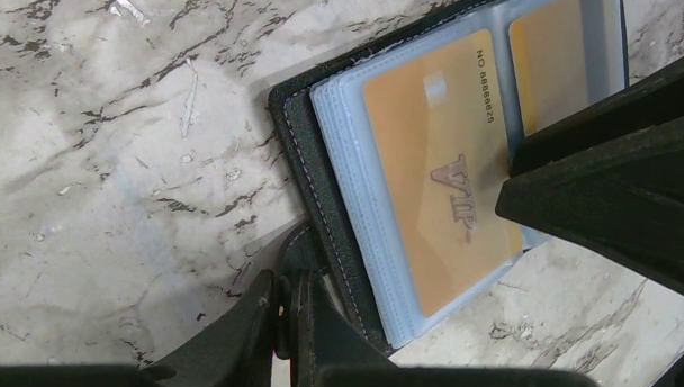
Prompt: camera to the surface at (379,122) distance pls
Give it in cm. Format: JSON
Response: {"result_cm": 14.8}

Prompt: I need the actual distance from the surface at (88,108) to the surface at (655,53), not the on-screen one. Give it in cm. Format: JSON
Response: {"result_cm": 24.1}

Prompt: What depth does the camera see the surface at (518,3) at? Give it in cm. Format: JSON
Response: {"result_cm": 17.0}

Prompt: I'd like to know which is nearer the camera: the surface at (610,168) or the surface at (74,65). Format: JSON
Response: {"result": "surface at (74,65)"}

